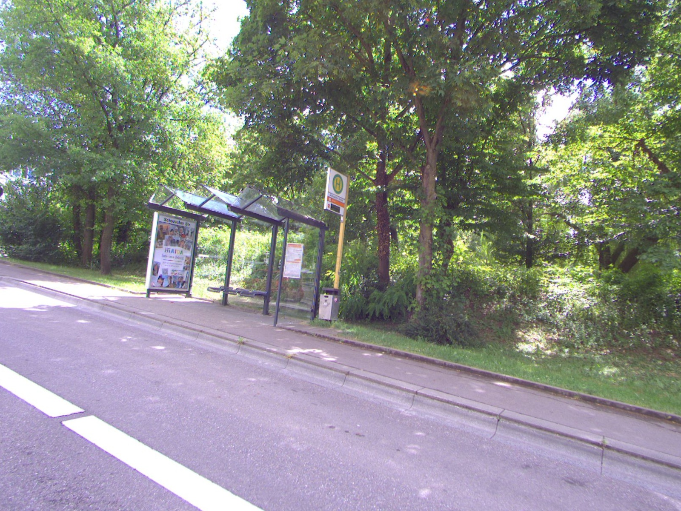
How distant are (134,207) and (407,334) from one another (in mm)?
12699

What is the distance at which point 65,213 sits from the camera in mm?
22806

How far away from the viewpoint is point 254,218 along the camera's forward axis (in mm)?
10281

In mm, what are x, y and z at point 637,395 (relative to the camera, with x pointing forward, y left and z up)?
(6085, -4456, -2013)

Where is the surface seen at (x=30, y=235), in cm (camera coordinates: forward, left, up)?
(1856, 1331, 82)

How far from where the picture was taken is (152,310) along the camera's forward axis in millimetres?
8833

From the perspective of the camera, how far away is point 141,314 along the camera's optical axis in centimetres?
826

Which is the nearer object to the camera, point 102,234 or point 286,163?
point 286,163

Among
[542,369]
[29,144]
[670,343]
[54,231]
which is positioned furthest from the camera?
[54,231]

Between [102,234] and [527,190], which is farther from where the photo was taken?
[102,234]

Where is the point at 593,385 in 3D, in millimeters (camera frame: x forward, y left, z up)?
(6522, -4055, -1989)

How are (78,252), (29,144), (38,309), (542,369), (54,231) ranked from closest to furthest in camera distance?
(542,369) → (38,309) → (29,144) → (54,231) → (78,252)

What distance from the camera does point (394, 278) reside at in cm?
1542

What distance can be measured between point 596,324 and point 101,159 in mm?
15493

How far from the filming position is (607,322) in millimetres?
10809

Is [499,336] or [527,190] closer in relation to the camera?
[499,336]

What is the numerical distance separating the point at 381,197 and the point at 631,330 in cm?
773

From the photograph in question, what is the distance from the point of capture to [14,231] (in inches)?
761

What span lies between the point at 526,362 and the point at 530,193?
14.7ft

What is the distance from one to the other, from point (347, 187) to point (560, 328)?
6726 millimetres

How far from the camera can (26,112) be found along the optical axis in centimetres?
1525

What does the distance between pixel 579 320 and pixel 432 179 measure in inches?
226

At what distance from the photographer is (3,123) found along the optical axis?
48.7ft
